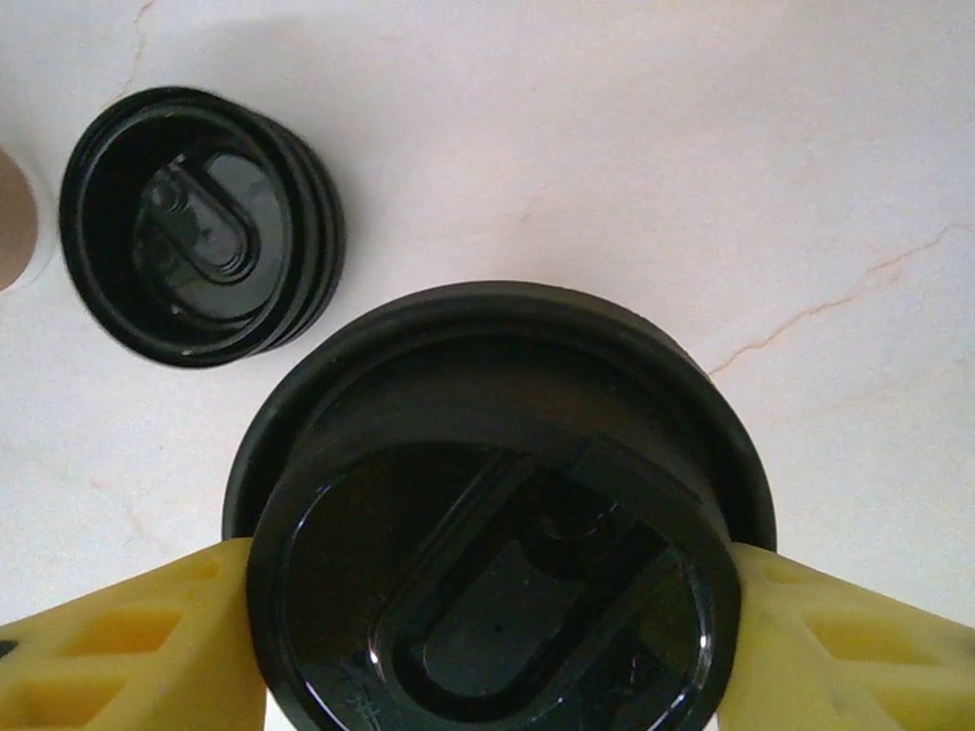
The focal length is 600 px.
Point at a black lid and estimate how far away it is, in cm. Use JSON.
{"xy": [204, 236], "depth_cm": 21.0}
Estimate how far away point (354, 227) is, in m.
0.235
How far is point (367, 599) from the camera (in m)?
0.086
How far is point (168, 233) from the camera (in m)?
0.210
